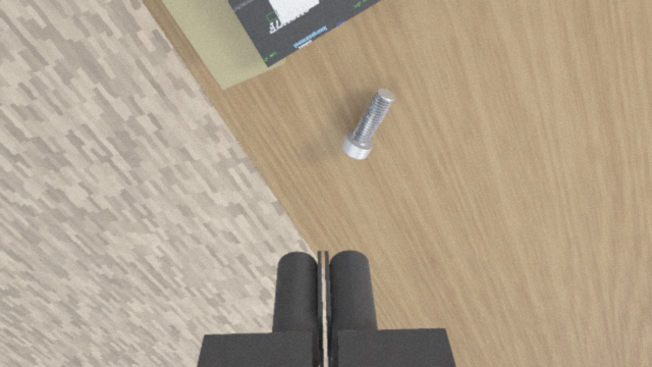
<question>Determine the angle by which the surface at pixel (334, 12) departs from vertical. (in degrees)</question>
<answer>Roughly 70 degrees</answer>
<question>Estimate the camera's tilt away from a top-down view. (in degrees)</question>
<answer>Roughly 40 degrees</answer>
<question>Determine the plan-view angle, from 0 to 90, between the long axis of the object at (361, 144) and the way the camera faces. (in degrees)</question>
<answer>Roughly 18 degrees</answer>
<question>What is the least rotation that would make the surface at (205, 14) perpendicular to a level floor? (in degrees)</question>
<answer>Roughly 90 degrees</answer>
